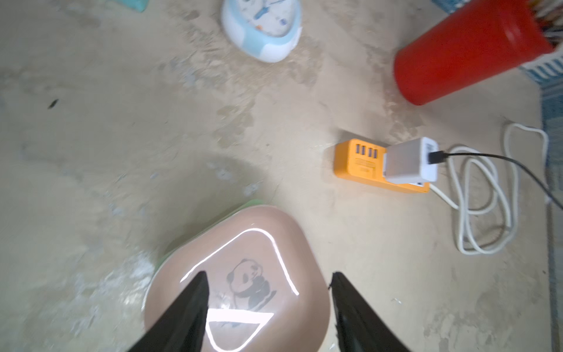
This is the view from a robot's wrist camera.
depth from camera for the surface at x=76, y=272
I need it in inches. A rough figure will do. Roughly 7 in.
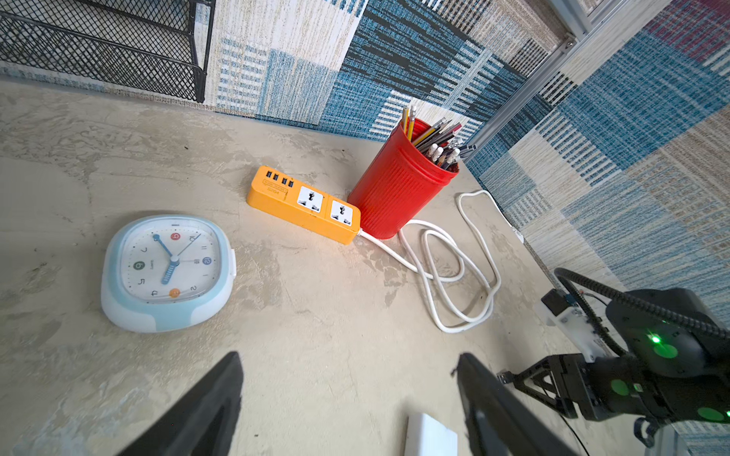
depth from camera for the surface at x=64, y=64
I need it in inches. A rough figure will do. Roughly 11 in.
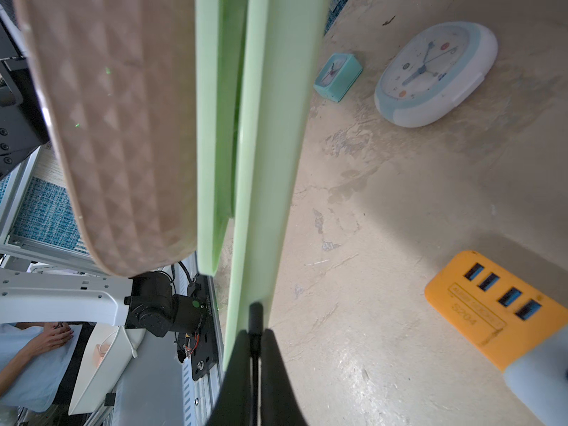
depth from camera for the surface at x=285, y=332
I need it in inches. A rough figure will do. Roughly 13 in.
